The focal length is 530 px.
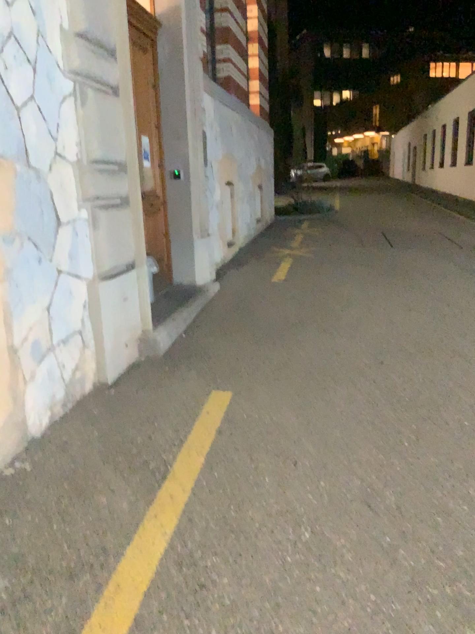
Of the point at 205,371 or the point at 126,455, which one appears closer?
the point at 126,455

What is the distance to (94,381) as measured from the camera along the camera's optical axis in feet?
11.9

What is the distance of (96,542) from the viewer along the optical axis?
214 cm

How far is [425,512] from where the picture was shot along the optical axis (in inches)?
90.9

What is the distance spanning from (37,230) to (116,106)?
4.36 ft

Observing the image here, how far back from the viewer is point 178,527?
7.36 ft

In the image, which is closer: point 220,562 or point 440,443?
point 220,562

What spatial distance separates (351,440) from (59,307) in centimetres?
190

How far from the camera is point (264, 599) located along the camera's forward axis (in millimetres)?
1864

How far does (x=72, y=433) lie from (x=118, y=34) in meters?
2.77

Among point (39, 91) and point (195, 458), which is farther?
point (39, 91)

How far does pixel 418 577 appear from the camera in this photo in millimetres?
1958

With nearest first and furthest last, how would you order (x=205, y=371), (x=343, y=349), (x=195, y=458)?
(x=195, y=458) < (x=205, y=371) < (x=343, y=349)

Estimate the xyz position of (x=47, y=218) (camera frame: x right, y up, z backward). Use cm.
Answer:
(-110, 54, -306)

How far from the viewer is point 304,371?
3.86 meters

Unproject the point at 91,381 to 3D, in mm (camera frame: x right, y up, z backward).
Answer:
(-986, -485, -3582)

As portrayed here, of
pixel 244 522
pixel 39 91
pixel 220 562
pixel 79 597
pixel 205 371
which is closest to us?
pixel 79 597

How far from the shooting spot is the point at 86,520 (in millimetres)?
2275

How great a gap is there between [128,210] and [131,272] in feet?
1.58

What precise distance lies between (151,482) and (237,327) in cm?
242

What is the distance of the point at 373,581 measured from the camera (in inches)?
76.3

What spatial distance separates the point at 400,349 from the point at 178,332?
190 centimetres

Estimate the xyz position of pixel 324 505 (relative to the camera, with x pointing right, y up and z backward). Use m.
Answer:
(0.39, -0.88, -2.37)
